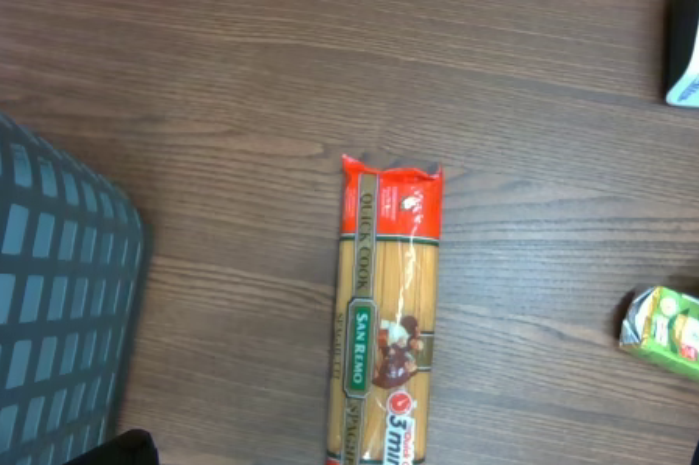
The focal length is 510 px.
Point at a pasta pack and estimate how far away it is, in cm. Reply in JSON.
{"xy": [391, 215], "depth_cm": 41.0}
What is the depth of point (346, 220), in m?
0.426
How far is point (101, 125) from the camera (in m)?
0.444
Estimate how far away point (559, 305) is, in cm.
44.5
